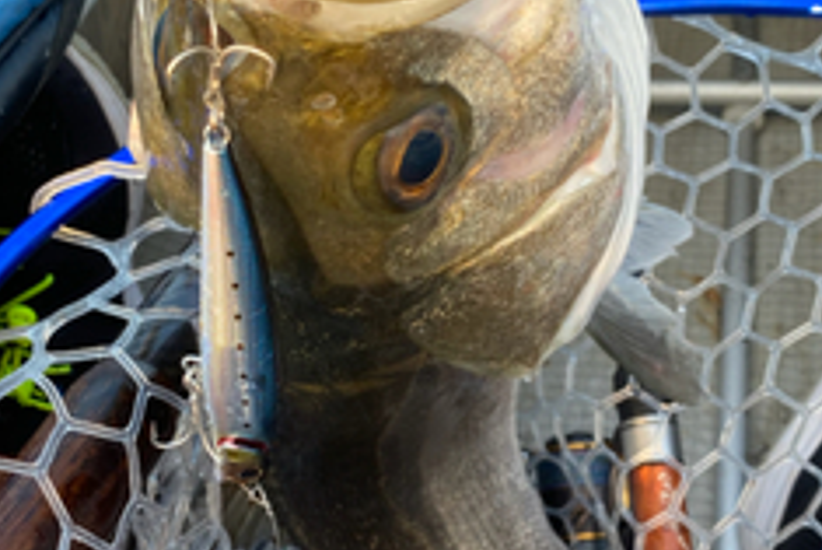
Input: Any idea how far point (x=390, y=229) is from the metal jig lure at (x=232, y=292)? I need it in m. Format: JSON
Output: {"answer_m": 0.037}
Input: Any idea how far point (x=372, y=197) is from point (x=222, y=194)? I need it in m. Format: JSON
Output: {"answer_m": 0.034}
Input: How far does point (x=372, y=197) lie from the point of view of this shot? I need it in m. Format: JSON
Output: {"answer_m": 0.264}
